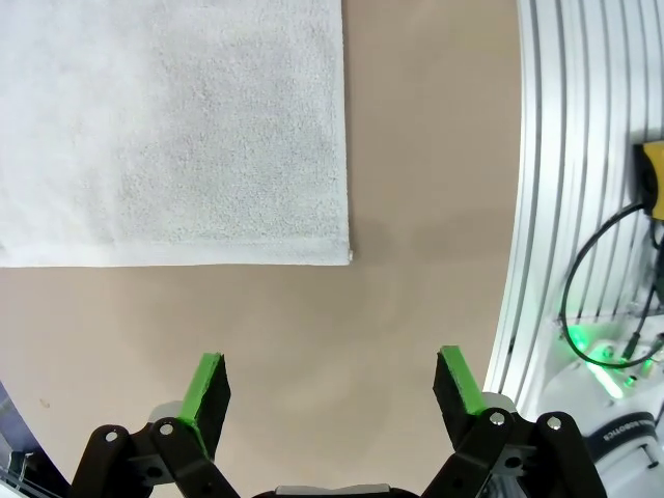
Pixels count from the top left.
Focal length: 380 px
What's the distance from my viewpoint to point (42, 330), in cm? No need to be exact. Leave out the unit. 30
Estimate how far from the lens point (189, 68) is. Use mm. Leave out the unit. 198
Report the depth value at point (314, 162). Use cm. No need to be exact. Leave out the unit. 22
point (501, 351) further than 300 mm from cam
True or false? true
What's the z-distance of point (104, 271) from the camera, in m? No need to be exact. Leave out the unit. 0.26
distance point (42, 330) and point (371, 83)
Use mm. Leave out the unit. 378
